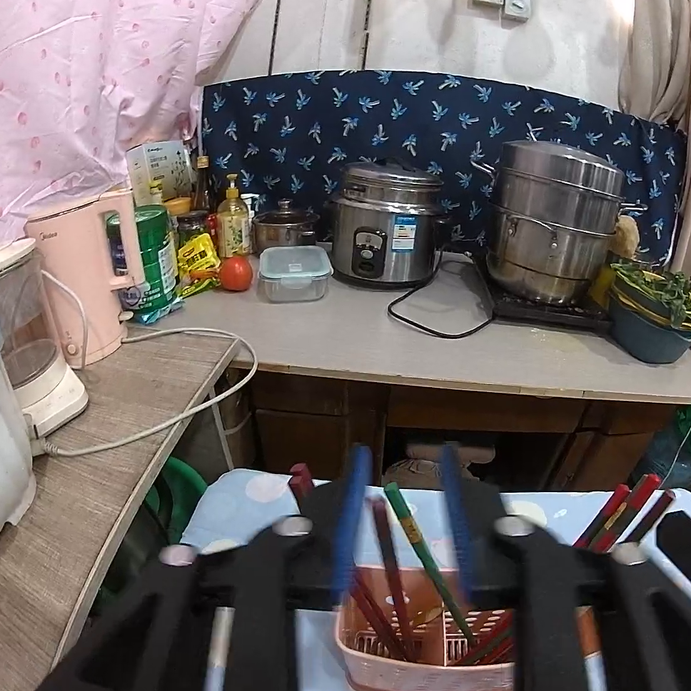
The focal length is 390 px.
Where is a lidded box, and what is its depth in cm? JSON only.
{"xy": [294, 272], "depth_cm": 71.3}
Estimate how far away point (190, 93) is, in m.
0.74
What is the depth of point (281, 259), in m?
0.76
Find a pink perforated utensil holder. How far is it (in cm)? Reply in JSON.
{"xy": [427, 666], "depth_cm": 15.0}
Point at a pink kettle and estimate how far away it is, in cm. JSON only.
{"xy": [89, 272], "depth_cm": 41.3}
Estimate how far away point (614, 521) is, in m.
0.17
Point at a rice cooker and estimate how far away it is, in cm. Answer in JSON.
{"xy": [383, 228], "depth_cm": 75.3}
